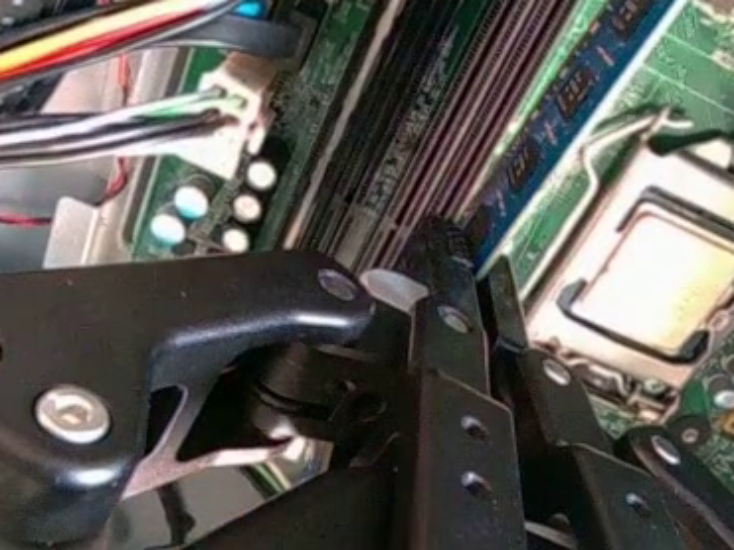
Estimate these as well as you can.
The surface at [224, 426] is at a depth of 4.4 inches.
Between the surface at [20, 111] and the surface at [523, 246], the more distant from the lens is the surface at [523, 246].
Relative to the camera, the surface at [345, 319] sits at a depth of 4.4 inches.
The camera's distance to the surface at [693, 115] comes out to 6.6 inches.
The surface at [396, 450] sits 3.6 inches from the camera.
